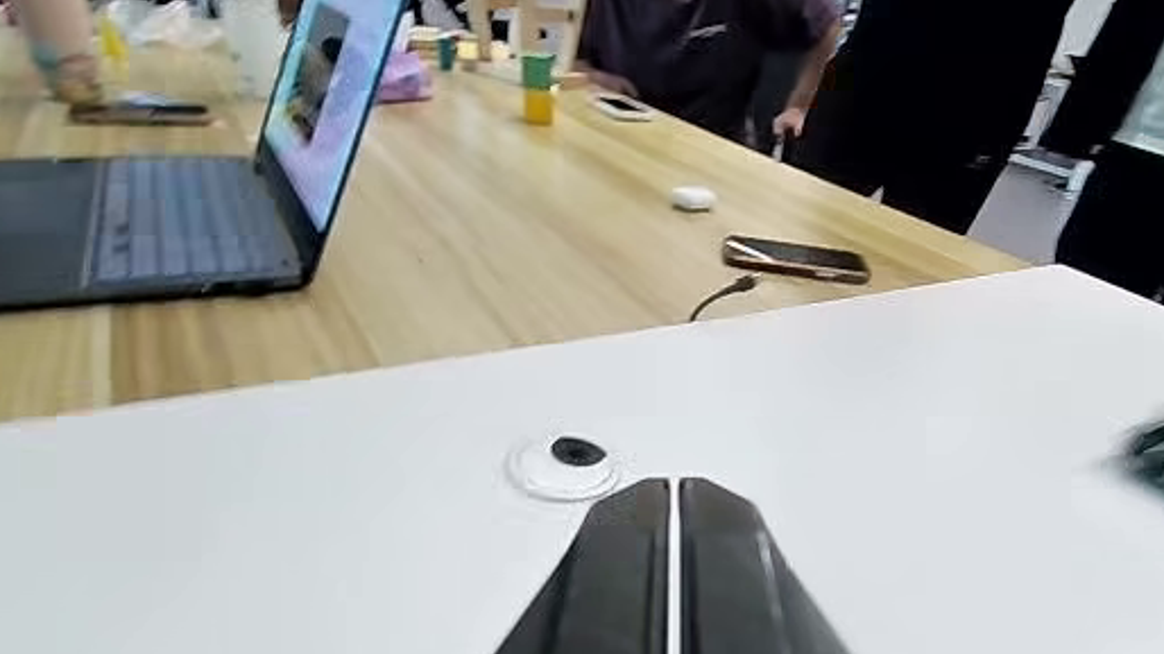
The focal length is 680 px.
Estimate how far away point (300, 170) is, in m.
0.515
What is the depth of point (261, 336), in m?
0.418
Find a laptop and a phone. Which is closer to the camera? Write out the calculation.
Laptop: at (100, 220), depth ~ 49.6 cm
Phone: at (829, 265), depth ~ 64.1 cm
Comparison: 49.6 < 64.1
Answer: laptop
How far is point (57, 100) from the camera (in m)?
0.753
